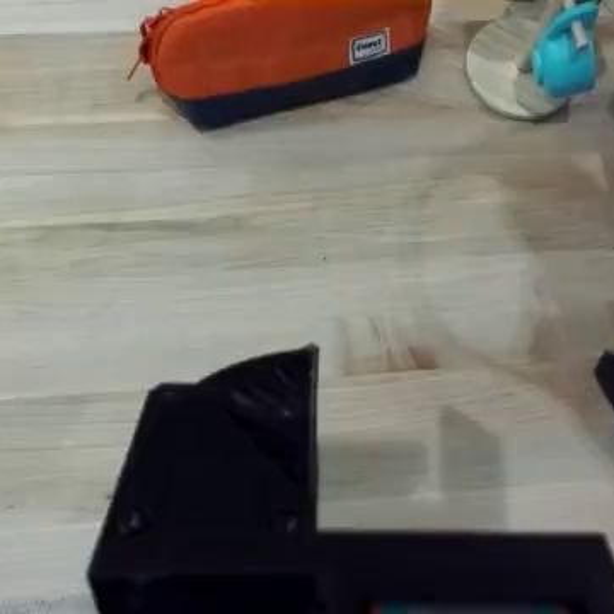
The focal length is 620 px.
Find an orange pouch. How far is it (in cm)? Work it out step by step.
Location: (251, 58)
Edge pixels: (145, 63), (418, 63)
Apparent size = 418 - 145 = 273 px
Actual size ≈ 23.2 cm
Distance from the camera = focal length × actual size / apparent size = 620 × 23.2 / 273 = 52.7 cm
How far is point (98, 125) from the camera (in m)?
0.532
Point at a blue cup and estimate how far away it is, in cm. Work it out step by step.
Location: (561, 62)
Edge pixels: (534, 48), (594, 50)
Apparent size = √((594 - 534)² + (50 - 48)²) = 60 px
Actual size ≈ 4.4 cm
Distance from the camera = focal length × actual size / apparent size = 620 × 4.4 / 60 = 45.5 cm
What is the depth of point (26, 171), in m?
0.518
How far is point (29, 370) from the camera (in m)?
0.474
